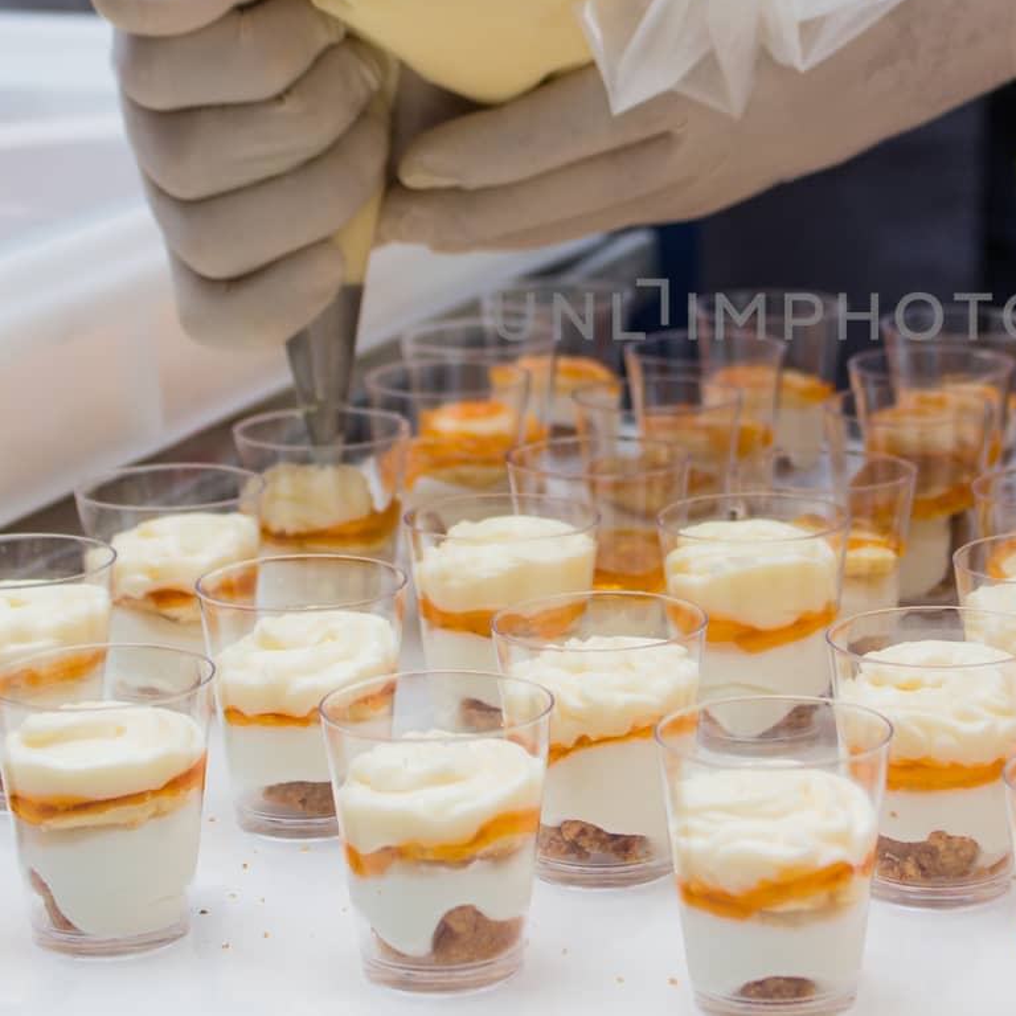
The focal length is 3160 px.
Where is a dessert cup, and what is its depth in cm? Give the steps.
Position in the image: (437, 822)
Opposite edges: (437, 670), (441, 991)
Apparent size = sqrt((441 - 437)^2 + (991 - 670)^2) = 321 px
Real size: about 7.0 cm
Distance = focal length * real size / apparent size = 3160 * 7.0 / 321 = 68.9 cm
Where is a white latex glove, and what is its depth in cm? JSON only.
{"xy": [828, 105], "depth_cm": 89.1}
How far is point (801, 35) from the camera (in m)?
0.84
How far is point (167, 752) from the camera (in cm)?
70.3
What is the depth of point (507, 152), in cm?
85.1
